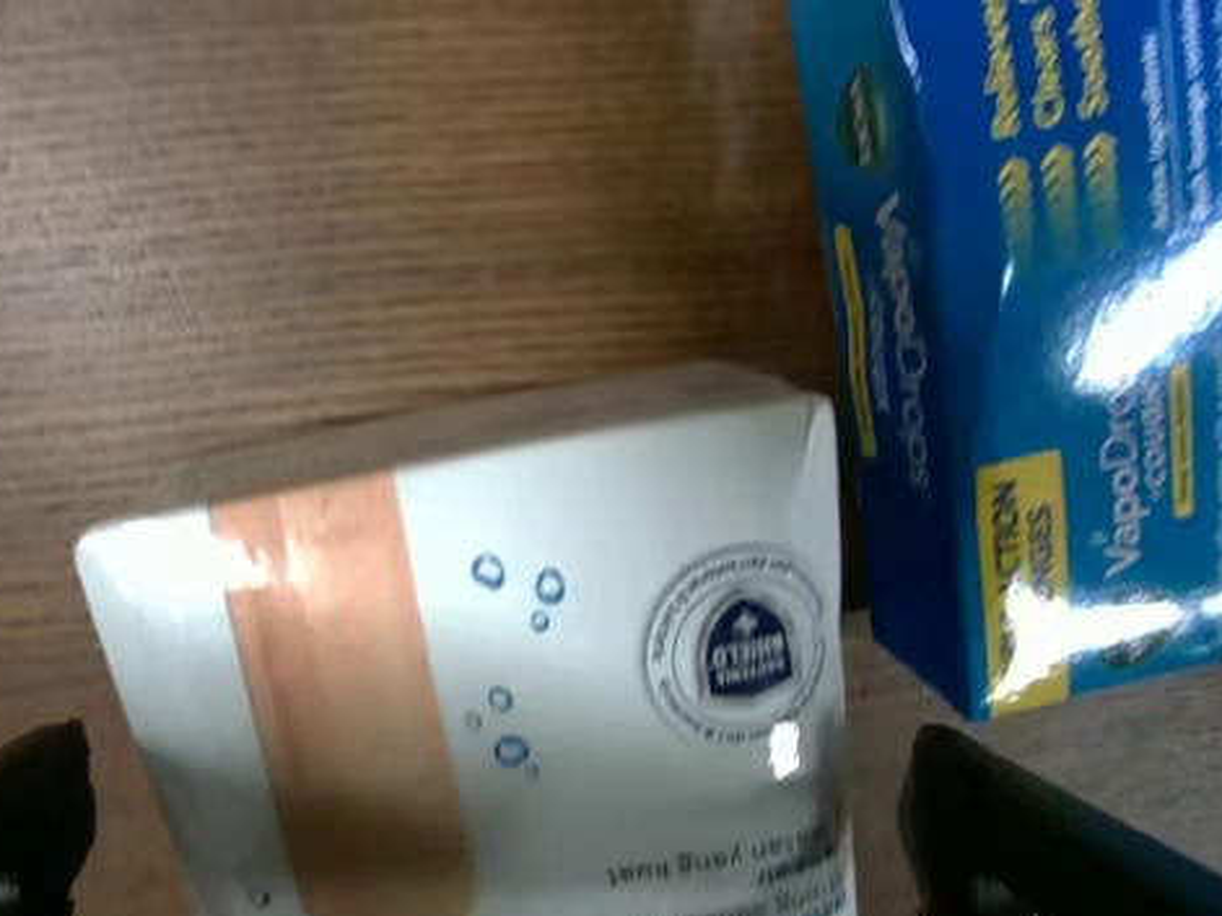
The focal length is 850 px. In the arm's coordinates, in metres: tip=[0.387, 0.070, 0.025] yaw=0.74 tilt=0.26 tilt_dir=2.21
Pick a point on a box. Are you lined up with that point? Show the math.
Box: pixel (1075, 164)
Spot straight below the gripper: (496, 767)
Gap right in the picture ≈ 0.061 m
Gap up in the picture ≈ 0.067 m
Picture right, in the arm's axes = (cos(yaw), sin(yaw)) = (cos(0.74), sin(0.74)) = (0.738, 0.674)
Picture up, in the arm's axes = (-sin(yaw), cos(yaw)) = (-0.674, 0.738)
Move = gap right · picture right + gap up · picture up = 0.061 · (0.738, 0.674) + 0.067 · (-0.674, 0.738) = (0.000, 0.091) m
New position = tip + move = (0.387, 0.070) + (0.000, 0.091) = (0.387, 0.161) m
Length of the move = √(0.000² + 0.091²) = 0.091 m
Lined up (within 0.02 m)? 0.091 ≥ 0.02, so no
